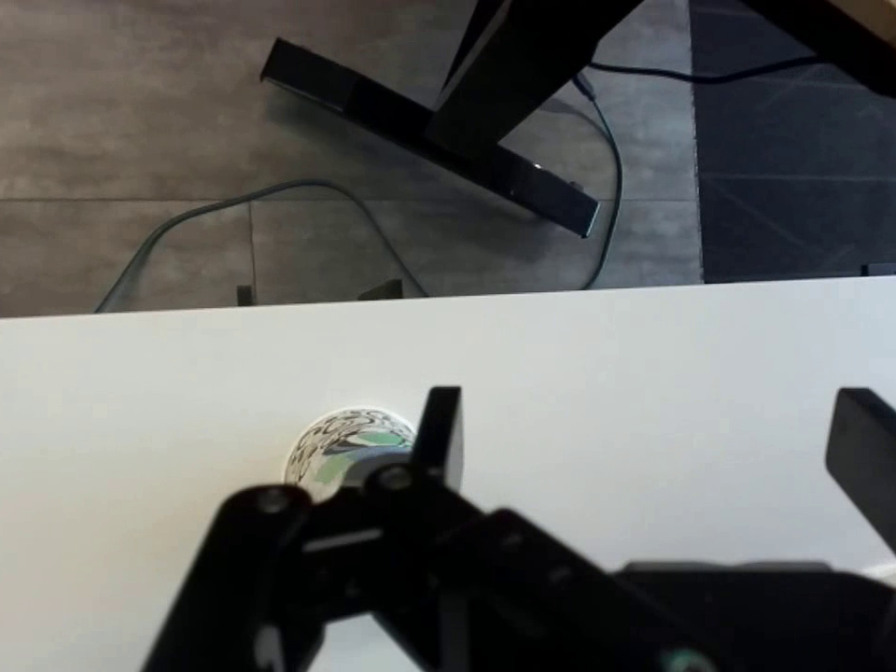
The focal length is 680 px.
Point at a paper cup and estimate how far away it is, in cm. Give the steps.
Position in the image: (358, 440)
Edges: (284, 479), (402, 420)
Apparent size = sqrt((402 - 284)^2 + (479 - 420)^2) = 132 px
True size ≈ 7.5 cm
Depth = focal length * true size / apparent size = 680 * 7.5 / 132 = 38.6 cm
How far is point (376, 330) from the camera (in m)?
0.42
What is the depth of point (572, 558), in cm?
9.0
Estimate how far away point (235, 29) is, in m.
1.20
